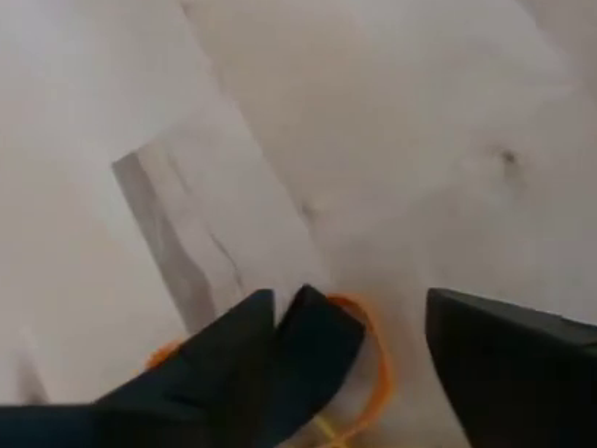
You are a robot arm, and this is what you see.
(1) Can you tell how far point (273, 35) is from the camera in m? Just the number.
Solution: 0.145
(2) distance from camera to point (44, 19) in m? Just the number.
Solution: 0.159
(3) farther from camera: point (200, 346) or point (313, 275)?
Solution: point (313, 275)
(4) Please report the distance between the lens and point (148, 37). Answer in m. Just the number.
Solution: 0.151
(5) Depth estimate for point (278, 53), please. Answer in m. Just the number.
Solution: 0.143
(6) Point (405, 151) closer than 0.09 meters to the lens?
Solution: No
